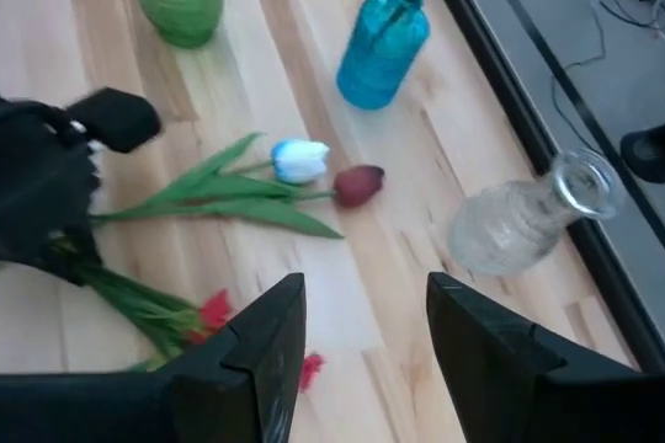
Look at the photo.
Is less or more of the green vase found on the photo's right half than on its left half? less
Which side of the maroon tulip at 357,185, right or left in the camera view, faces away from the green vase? right
